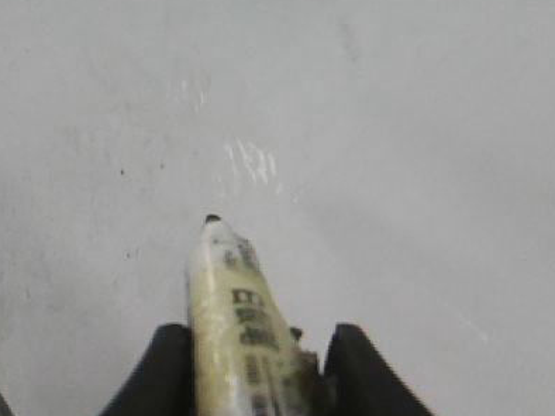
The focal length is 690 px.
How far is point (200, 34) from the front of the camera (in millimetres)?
264

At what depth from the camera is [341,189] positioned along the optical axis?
22.8 centimetres

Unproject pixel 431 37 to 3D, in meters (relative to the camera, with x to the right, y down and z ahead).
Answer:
(0.050, -0.055, 0.222)

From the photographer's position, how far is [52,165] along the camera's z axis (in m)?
0.284

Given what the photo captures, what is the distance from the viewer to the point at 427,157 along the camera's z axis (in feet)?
0.711

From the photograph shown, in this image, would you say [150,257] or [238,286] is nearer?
[238,286]

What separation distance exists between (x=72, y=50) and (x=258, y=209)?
0.117m

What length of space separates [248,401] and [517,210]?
5.49 inches

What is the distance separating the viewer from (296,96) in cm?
24.1

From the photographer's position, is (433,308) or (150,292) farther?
(150,292)

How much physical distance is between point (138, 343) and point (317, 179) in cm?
8.9

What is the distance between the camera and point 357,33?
23.5 cm

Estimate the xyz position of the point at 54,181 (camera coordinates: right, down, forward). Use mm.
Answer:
(-92, -11, 282)

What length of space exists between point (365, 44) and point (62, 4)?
144 millimetres

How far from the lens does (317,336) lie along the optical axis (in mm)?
224

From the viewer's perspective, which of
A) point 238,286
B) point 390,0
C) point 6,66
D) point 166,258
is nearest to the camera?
point 238,286

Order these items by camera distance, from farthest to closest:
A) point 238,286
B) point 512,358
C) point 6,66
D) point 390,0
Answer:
point 6,66 > point 390,0 > point 512,358 > point 238,286

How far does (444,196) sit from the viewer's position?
212mm

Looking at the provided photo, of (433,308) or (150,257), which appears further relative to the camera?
(150,257)

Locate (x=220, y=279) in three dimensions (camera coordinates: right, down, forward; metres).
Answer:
(-0.009, 0.011, 0.108)

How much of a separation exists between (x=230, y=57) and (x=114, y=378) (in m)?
0.126

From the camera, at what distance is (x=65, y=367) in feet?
0.865

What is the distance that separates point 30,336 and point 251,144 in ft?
0.387
